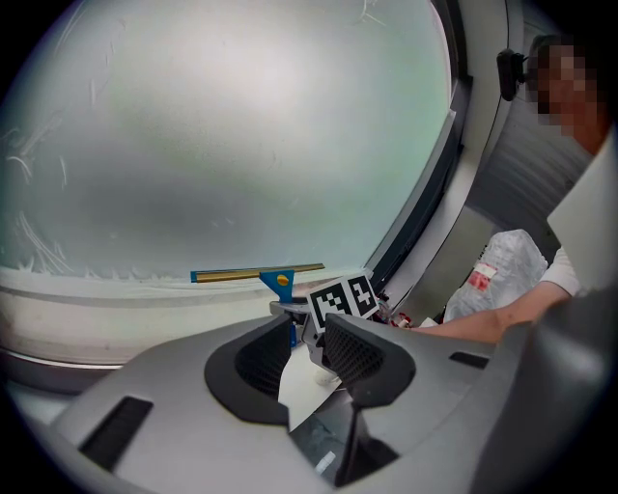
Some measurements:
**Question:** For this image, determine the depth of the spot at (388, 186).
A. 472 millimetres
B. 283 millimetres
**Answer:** A

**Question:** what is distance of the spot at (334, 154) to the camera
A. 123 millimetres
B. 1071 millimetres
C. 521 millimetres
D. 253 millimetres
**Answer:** D

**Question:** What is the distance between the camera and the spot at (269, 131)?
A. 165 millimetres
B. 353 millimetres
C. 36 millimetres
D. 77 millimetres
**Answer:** A

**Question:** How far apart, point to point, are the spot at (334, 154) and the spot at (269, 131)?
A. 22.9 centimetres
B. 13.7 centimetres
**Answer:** B

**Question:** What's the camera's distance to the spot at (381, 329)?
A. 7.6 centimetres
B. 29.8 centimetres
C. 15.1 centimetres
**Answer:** A

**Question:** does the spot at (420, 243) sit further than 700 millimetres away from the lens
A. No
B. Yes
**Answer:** B

